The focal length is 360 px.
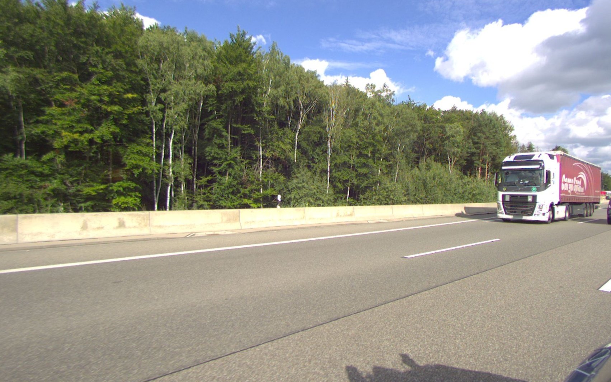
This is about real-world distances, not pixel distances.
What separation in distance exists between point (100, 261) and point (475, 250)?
9.19 metres

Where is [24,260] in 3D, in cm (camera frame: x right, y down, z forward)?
(-604, 145, 754)

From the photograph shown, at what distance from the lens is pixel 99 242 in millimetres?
10234

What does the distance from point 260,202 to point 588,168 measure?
1135 inches

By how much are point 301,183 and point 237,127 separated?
30.1 ft

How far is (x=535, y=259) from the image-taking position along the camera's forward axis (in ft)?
27.4

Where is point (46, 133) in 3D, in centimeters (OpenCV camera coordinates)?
(-1809, -390, 2461)

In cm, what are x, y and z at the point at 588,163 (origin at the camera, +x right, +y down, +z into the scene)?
(2026, -189, 2582)

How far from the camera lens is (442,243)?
11.0 meters

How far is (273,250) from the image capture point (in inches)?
370

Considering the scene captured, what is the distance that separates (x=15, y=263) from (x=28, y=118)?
24.8m

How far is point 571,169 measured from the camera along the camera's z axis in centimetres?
2217

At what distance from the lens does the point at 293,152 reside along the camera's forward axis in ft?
156

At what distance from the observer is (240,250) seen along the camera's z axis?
9374 millimetres

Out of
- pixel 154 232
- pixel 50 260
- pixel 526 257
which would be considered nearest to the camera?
pixel 50 260

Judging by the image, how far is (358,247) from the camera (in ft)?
32.8

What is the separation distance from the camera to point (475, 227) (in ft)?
54.9

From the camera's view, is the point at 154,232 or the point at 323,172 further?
the point at 323,172

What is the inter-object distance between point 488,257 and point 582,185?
70.5ft

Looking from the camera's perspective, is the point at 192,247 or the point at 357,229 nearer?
the point at 192,247

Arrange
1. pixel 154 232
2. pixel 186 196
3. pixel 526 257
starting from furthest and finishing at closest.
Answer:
1. pixel 186 196
2. pixel 154 232
3. pixel 526 257

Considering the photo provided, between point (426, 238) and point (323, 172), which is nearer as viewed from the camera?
point (426, 238)

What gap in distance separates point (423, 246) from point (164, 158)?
32.7 metres
